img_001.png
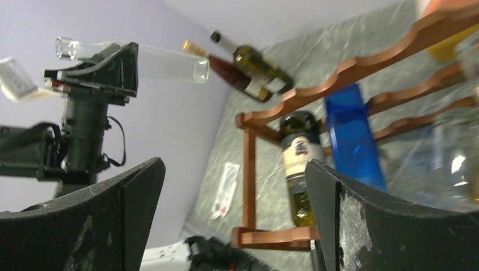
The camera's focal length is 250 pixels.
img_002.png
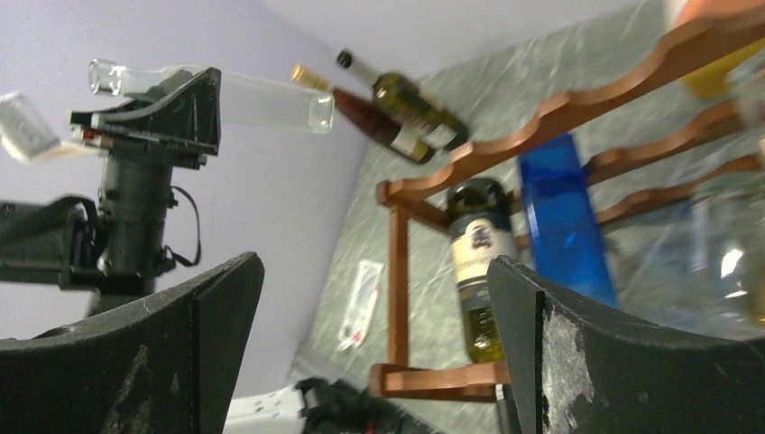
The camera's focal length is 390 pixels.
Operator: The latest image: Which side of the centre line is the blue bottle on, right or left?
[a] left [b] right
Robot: [b]
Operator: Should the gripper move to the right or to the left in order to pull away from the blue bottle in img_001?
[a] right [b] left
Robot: [b]
